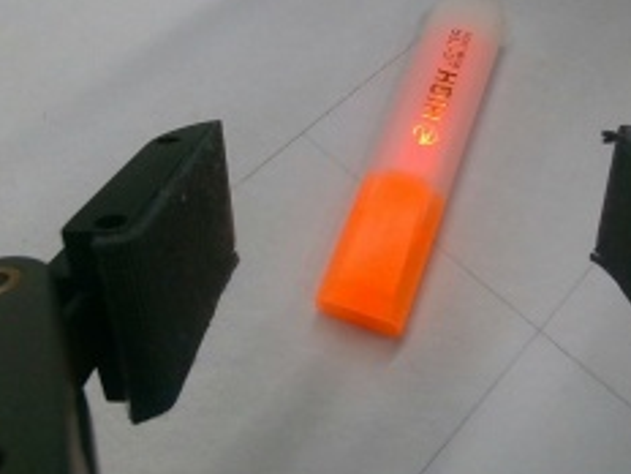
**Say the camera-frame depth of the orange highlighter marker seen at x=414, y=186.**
Approximately 16.0 centimetres.

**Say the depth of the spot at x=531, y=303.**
Approximately 15.7 centimetres.

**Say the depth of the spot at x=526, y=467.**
Approximately 14.0 centimetres.

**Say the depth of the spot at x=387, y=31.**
Approximately 20.4 centimetres.

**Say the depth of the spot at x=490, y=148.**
Approximately 17.9 centimetres.

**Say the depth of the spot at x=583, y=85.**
Approximately 18.8 centimetres.

